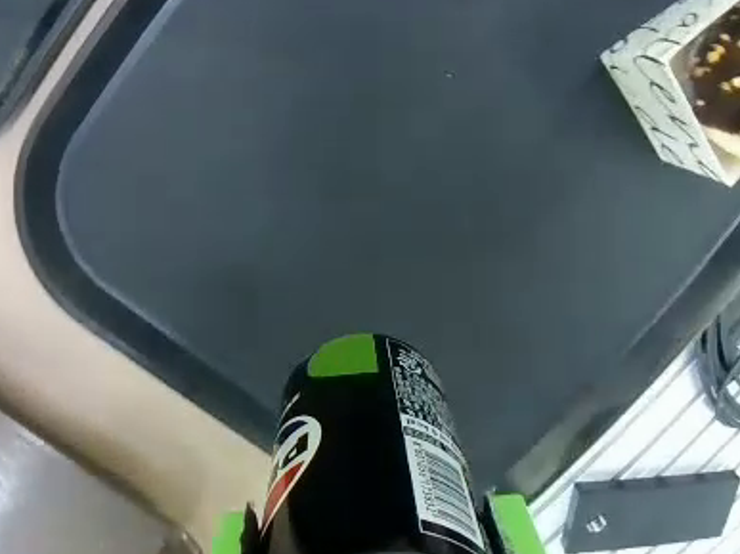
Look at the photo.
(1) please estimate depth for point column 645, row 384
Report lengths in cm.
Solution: Maybe 29.7 centimetres.
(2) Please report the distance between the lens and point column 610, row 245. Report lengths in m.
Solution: I'd say 0.280 metres.
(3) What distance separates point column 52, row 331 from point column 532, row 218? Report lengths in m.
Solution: 0.206 metres or so.
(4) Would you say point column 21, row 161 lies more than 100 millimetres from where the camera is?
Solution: Yep
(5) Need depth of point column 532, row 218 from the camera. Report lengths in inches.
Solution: Somewhere near 10.8 inches.
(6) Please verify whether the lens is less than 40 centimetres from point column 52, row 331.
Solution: Yep
